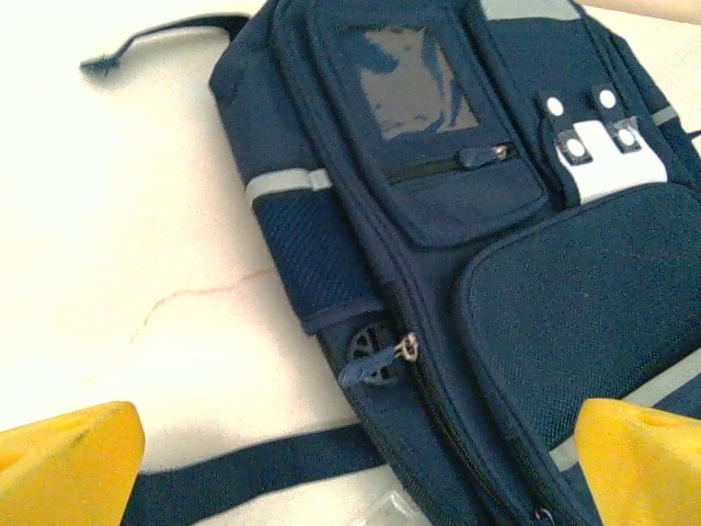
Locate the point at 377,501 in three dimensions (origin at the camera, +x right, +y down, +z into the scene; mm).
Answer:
(14, 126, 226)

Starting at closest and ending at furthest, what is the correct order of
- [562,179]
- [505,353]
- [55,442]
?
[55,442]
[505,353]
[562,179]

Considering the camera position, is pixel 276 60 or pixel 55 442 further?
pixel 276 60

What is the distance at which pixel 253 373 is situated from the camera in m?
0.231

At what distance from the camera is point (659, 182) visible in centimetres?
30.1

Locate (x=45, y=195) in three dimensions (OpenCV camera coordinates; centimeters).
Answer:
(-16.5, -3.6, 22.9)

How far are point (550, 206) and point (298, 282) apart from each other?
0.553 ft

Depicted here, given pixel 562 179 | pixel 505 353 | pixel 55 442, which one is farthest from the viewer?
pixel 562 179

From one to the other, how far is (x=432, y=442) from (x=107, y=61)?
0.955 ft

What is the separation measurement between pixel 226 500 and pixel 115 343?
94 mm

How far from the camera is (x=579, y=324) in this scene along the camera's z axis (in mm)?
226

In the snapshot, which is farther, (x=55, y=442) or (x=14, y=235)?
(x=14, y=235)

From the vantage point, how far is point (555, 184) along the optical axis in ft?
0.896

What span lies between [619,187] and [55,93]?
14.24 inches

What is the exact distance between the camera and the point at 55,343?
0.206 meters

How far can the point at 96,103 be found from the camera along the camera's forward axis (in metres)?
0.258

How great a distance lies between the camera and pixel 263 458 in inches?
8.46

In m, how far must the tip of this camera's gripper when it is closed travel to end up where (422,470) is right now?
0.123

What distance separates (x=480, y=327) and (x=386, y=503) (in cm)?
10.8

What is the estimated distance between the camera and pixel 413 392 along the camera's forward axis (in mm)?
212

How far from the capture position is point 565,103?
30.9cm

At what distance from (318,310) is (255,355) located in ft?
0.171

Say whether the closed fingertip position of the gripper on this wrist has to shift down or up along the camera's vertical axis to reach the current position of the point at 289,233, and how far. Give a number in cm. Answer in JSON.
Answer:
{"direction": "up", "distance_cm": 4.9}

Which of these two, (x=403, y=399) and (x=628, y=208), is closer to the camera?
(x=403, y=399)

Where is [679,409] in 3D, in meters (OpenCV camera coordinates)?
(0.162, 0.072, 0.210)

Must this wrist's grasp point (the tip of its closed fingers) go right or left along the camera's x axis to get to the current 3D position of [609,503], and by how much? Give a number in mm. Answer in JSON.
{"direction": "right", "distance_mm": 49}

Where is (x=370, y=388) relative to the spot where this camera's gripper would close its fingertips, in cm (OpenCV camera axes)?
(0.8, 2.5, 11.2)
